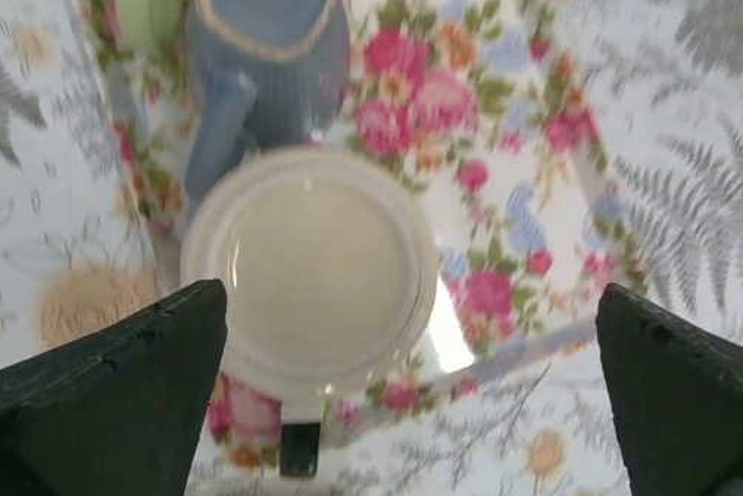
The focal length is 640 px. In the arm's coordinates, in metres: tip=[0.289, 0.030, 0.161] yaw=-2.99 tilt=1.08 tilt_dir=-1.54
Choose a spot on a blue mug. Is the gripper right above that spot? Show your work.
Blue mug: at (268, 22)
Where the gripper would land: (370, 307)
Gap right in the picture ≈ -0.036 m
Gap up in the picture ≈ 0.091 m
Picture right, in the arm's axes = (cos(yaw), sin(yaw)) = (cos(-2.99), sin(-2.99)) = (-0.989, -0.151)
Picture up, in the arm's axes = (-sin(yaw), cos(yaw)) = (0.151, -0.989)
Move = gap right * picture right + gap up * picture up = -0.036 * (-0.989, -0.151) + 0.091 * (0.151, -0.989) = (0.049, -0.085) m
New position = tip + move = (0.289, 0.030) + (0.049, -0.085) = (0.338, -0.055) m
Length of the move = sqrt(0.049^2 + (-0.085)^2) = 0.098 m
Lined up (within 0.02 m)? 0.098 >= 0.02, so no
